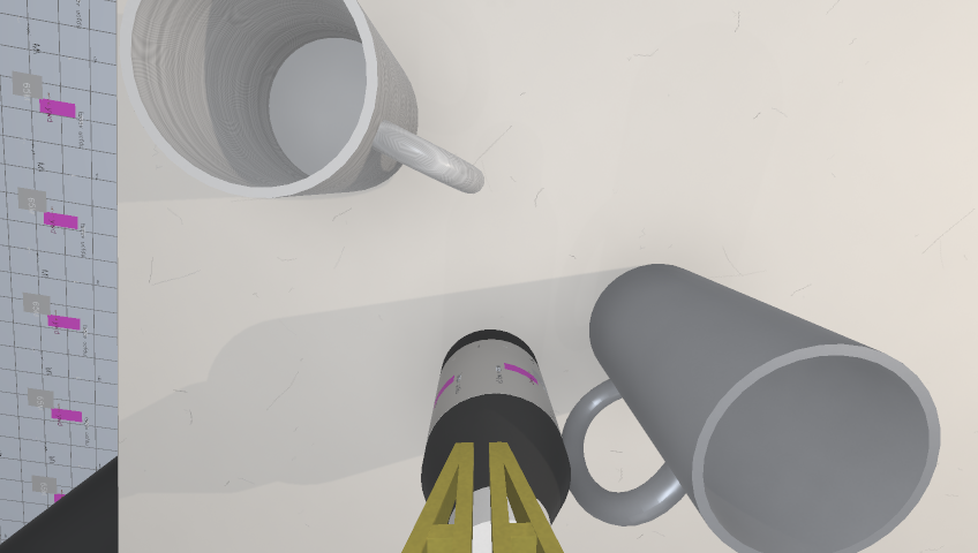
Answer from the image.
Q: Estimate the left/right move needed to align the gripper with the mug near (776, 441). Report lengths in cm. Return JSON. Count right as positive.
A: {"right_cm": 11.0}
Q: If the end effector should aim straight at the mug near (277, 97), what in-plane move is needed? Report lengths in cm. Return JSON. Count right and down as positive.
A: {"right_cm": -9.0, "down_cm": -9.3}
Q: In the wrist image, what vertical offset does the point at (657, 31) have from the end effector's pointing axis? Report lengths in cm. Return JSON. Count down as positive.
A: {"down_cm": -12.2}
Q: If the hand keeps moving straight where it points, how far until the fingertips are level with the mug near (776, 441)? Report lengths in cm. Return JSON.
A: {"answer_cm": 6.5}
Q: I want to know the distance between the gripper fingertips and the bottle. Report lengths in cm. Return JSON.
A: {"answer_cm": 5.6}
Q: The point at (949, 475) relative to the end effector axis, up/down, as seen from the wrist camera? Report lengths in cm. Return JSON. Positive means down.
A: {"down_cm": 10.6}
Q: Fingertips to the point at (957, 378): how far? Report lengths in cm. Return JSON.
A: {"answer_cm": 29.4}
